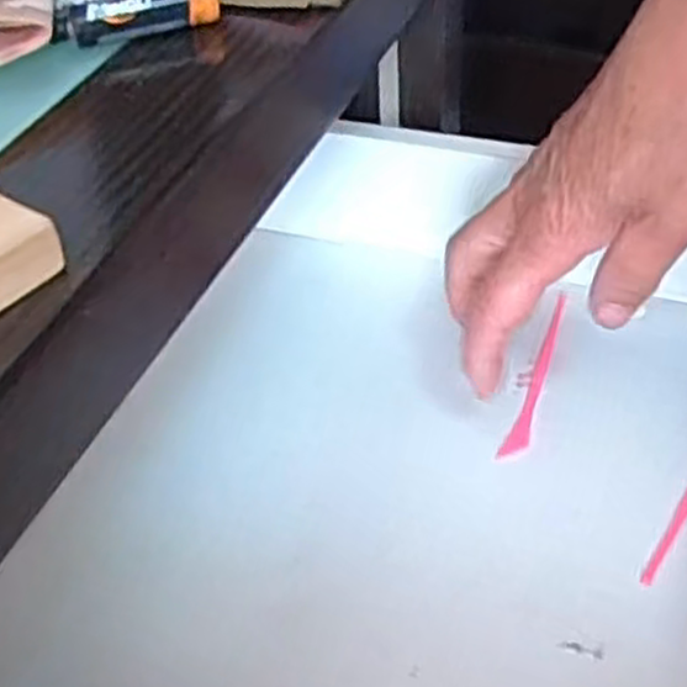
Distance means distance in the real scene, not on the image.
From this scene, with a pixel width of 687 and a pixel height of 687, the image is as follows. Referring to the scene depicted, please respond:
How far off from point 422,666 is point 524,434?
0.375 feet

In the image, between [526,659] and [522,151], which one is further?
[522,151]

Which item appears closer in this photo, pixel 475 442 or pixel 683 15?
pixel 683 15

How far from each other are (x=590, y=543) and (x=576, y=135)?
0.490 ft

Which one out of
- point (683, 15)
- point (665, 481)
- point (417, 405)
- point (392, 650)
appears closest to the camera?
point (683, 15)

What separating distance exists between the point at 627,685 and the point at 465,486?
0.100 metres

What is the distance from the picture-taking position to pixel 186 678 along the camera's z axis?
1.083 ft

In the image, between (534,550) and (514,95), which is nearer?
(534,550)

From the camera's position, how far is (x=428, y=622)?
342 millimetres

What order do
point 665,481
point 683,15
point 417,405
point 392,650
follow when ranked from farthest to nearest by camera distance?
point 417,405, point 665,481, point 392,650, point 683,15

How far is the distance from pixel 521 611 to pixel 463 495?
5.7cm

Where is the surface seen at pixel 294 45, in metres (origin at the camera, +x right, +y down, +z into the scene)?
(-0.017, -0.104, 0.342)

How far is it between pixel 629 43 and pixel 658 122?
0.034 metres

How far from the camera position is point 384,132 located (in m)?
0.468

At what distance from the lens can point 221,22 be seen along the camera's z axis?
0.335m

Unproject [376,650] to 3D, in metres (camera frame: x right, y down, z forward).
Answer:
(0.012, 0.108, 0.336)

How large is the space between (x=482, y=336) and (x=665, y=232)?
77 millimetres

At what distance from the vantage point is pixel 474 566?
358 mm

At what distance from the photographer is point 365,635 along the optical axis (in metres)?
0.340

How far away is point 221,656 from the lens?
13.20 inches

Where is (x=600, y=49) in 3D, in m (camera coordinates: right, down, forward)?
(0.210, -0.239, 0.799)

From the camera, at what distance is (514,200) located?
0.365 meters

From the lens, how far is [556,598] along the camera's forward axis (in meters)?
0.345
